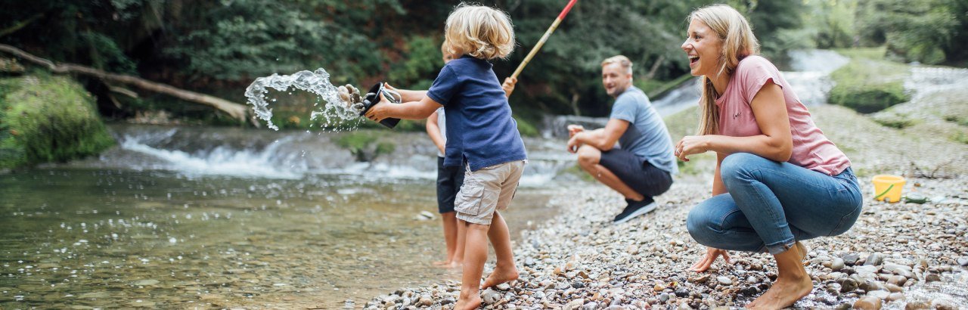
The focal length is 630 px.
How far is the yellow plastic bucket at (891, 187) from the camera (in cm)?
446.5
